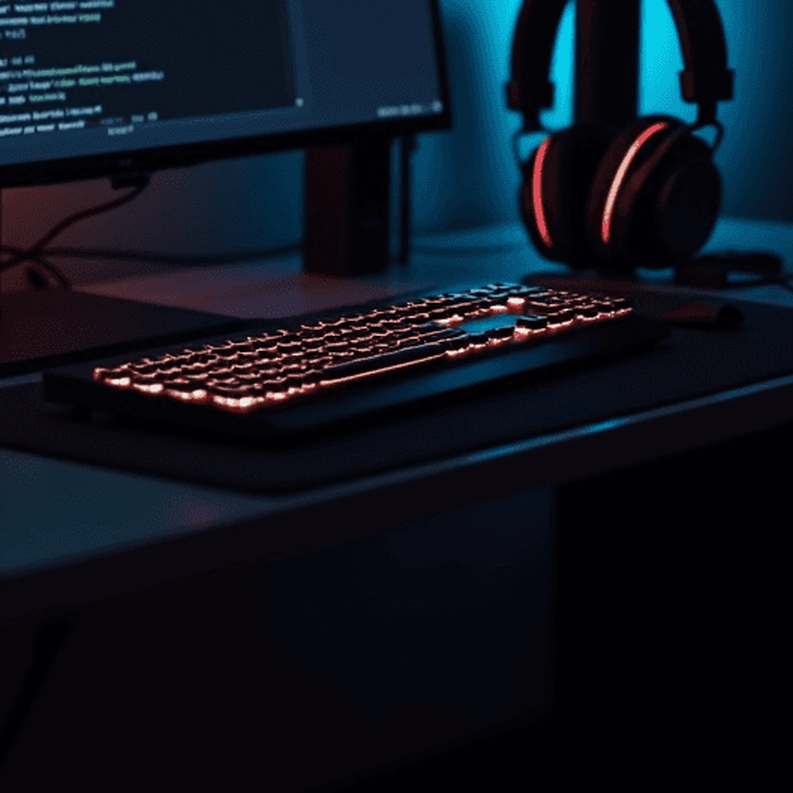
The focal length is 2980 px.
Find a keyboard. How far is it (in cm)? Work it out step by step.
Pixel: (353, 362)
Opposite edges: (54, 402), (661, 324)
Size in the image = sqrt((661 - 54)**2 + (402 - 324)**2) = 612 px
Actual size ~ 33.7 cm
Distance from the camera = focal length * actual size / size in the image = 2980 * 33.7 / 612 = 164.1 cm
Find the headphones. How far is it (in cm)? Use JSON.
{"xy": [607, 144], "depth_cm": 211.9}
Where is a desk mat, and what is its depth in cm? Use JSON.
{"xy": [438, 426], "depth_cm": 156.2}
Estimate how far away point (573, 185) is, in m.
2.072
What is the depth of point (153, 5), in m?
1.904
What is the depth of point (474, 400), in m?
1.620
